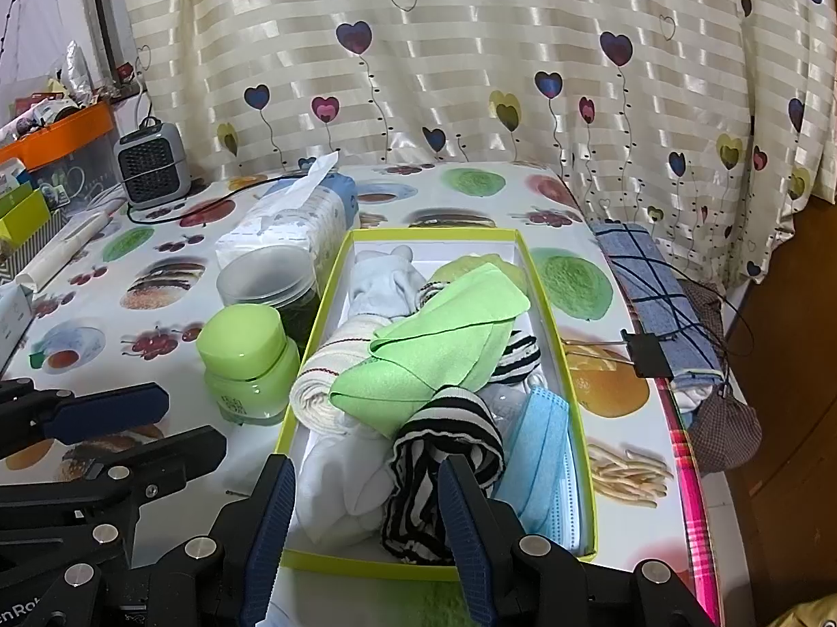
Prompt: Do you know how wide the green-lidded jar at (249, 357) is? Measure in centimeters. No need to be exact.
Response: 6 cm

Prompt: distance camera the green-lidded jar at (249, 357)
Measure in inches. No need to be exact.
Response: 9 in

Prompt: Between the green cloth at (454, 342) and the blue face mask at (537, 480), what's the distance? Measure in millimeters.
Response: 72 mm

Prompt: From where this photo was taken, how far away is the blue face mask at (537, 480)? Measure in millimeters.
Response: 168 mm

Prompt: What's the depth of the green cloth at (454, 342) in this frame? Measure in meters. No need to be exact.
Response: 0.17 m

